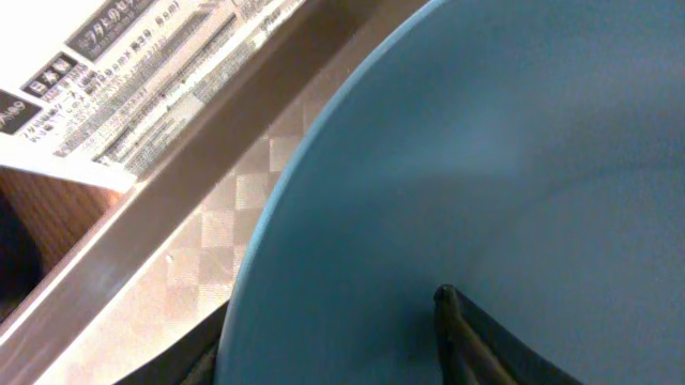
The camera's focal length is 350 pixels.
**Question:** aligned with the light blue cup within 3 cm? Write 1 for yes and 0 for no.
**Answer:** 0

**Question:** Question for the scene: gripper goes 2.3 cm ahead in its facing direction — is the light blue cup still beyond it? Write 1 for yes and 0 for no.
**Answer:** 0

